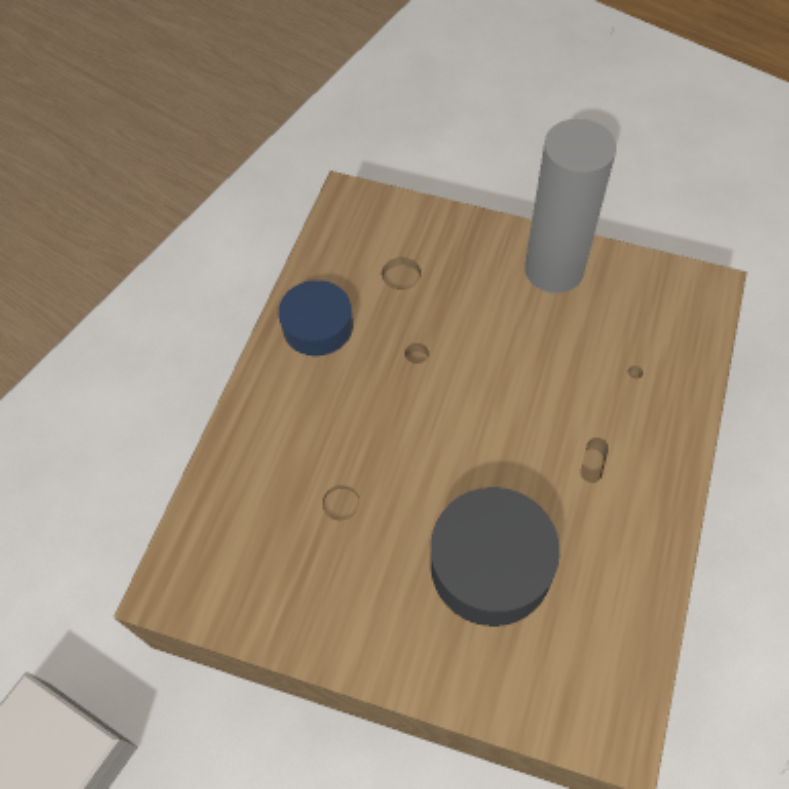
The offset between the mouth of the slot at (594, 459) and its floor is 1.0 cm.
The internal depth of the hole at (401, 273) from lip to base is 0.6 cm.
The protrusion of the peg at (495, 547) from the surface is 1.9 cm.
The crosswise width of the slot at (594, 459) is 0.8 cm.
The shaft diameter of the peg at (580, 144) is 2.4 cm.
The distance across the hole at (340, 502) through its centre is 1.3 cm.
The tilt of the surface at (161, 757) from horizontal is 0 degrees.
